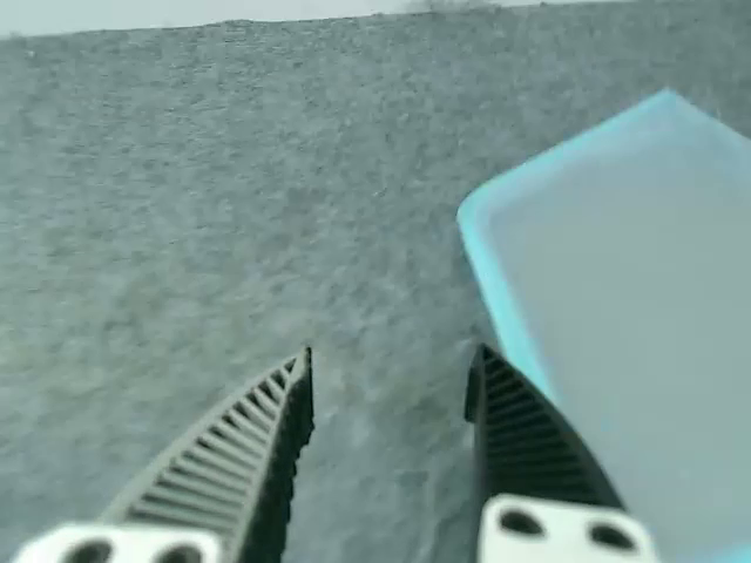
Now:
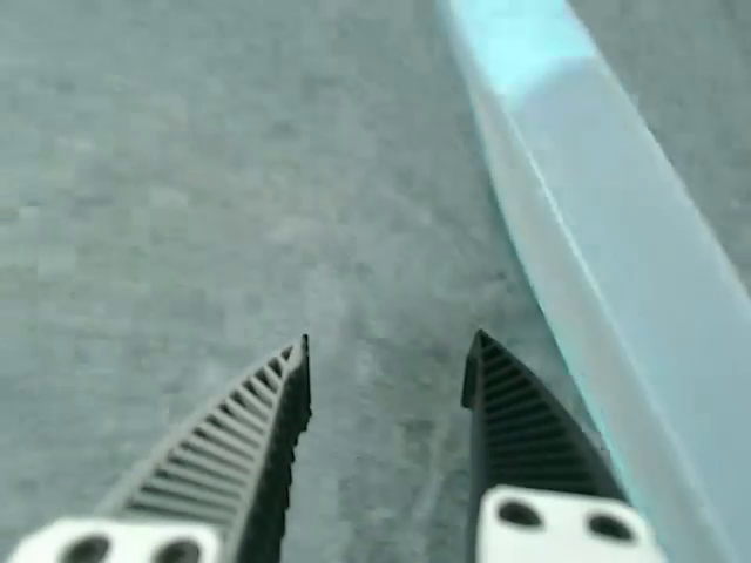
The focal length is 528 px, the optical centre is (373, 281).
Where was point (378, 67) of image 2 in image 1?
[335, 155]
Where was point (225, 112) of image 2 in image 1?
[209, 213]
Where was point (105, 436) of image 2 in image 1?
hidden
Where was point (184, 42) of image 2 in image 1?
[168, 162]
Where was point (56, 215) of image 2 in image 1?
[74, 323]
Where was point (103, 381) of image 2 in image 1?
[126, 462]
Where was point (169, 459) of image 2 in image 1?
on the gripper
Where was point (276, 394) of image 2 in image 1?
on the gripper
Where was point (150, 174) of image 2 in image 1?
[150, 276]
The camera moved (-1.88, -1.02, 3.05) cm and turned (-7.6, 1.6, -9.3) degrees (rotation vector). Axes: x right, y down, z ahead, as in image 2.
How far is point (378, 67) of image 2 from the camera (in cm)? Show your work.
Same point in image 1: (335, 155)
Lens distortion: small
Corrected for the turn = (335, 155) rotated by (7.6, -1.6, 9.3) degrees = (346, 72)
Parallax in x = 346 - 378 = -32 px
Pixels from centre = 346 - 373 = -27 px
Depth = (focal length · move right - pixels from centre · move ahead) / parallax = (528 · (-1.88) - (-27) · 3.05) / (-32) = (-992.64 - (-82.35)) / (-32) = -910.29 / (-32) = 28.4 cm
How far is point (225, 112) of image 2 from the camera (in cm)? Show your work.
Same point in image 1: (209, 213)
Lens distortion: small
Corrected for the turn = (209, 213) rotated by (7.6, -1.6, 9.3) degrees = (207, 111)
Parallax in x = 207 - 225 = -18 px
Pixels from centre = 207 - 373 = -166 px
Depth = (focal length · move right - pixels from centre · move ahead) / parallax = (528 · (-1.88) - (-166) · 3.05) / (-18) = (-992.64 - (-506.3)) / (-18) = -486.34 / (-18) = 27.0 cm
